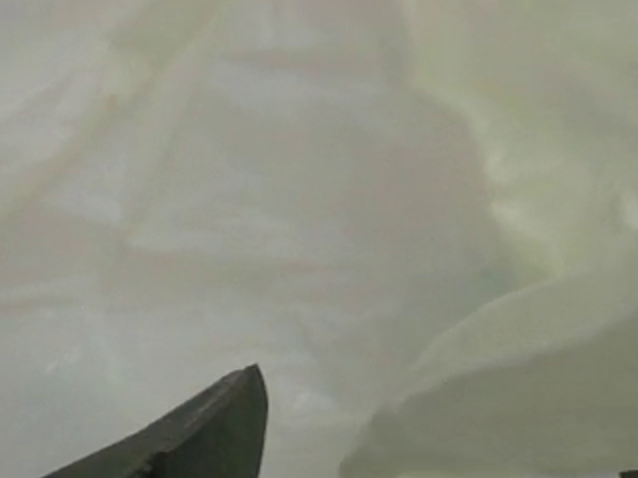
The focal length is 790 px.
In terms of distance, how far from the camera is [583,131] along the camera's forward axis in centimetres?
23.2

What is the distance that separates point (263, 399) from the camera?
14.8 centimetres

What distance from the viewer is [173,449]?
103 mm

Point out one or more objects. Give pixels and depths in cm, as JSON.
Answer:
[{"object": "bag", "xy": [597, 387], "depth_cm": 9.2}]

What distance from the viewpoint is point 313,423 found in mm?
217

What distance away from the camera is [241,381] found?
5.36 inches
